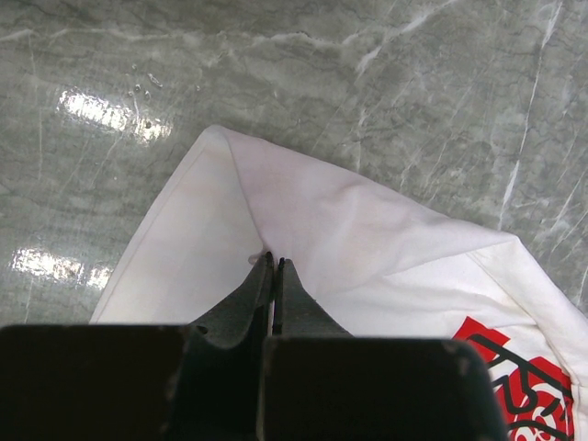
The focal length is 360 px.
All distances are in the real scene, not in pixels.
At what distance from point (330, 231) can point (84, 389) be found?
0.193 metres

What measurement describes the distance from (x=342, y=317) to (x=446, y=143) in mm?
135

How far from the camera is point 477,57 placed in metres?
0.235

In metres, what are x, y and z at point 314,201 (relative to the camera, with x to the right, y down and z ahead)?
(0.013, -0.013, 0.213)

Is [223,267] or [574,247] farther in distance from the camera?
[574,247]

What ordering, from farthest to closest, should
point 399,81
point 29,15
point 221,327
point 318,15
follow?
point 399,81 → point 318,15 → point 29,15 → point 221,327

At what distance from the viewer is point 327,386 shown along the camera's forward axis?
3.0 cm

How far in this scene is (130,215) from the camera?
192 millimetres

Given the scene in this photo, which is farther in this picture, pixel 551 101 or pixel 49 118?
pixel 551 101

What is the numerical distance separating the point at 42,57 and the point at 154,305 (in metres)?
0.137

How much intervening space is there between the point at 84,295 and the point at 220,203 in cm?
8.8

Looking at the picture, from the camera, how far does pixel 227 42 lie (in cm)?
19.0

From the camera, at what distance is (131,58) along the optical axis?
0.179 meters

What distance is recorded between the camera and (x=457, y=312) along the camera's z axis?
0.263 metres

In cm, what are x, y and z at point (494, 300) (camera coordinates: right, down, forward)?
(15.3, 5.9, 27.0)

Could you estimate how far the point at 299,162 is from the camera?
0.685 ft

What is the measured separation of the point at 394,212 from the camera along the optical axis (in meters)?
0.228
